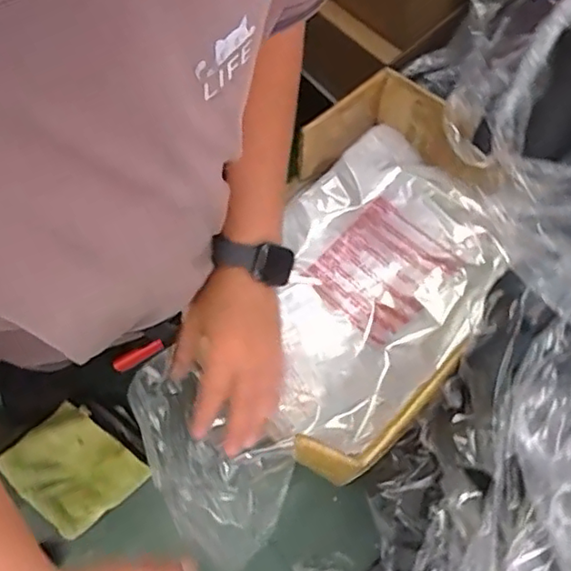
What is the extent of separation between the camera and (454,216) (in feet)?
2.696

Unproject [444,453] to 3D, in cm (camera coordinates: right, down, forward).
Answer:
(17.2, 18.2, 65.0)

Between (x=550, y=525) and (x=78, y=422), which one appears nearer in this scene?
(x=550, y=525)

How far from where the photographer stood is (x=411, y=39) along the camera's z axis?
1144 millimetres

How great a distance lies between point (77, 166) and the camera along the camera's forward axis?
0.292 metres

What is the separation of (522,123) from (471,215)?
218 millimetres

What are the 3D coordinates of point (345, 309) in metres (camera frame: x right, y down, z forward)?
(0.080, 0.032, 0.802)

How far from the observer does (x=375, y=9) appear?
1.113 m

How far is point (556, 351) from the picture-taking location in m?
0.497

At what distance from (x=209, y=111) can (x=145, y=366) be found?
18.13 inches

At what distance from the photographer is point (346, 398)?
74.3 centimetres

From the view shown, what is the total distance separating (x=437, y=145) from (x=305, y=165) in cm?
17.3

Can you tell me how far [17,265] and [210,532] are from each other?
0.420 meters

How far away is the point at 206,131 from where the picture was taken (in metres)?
0.353

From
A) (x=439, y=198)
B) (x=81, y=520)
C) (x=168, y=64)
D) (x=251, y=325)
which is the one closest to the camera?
(x=168, y=64)

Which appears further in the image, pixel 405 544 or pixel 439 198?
pixel 439 198

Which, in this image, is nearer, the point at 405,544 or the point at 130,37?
the point at 130,37

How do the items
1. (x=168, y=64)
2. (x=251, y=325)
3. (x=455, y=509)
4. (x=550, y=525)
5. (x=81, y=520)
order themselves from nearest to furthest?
(x=168, y=64), (x=550, y=525), (x=251, y=325), (x=455, y=509), (x=81, y=520)

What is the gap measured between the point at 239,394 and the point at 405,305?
0.315 metres

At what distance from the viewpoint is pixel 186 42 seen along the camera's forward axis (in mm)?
289

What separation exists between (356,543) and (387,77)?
0.575m

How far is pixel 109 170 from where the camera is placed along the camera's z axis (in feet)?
1.021

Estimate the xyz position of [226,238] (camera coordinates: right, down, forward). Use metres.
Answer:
(-0.055, -0.044, 0.559)
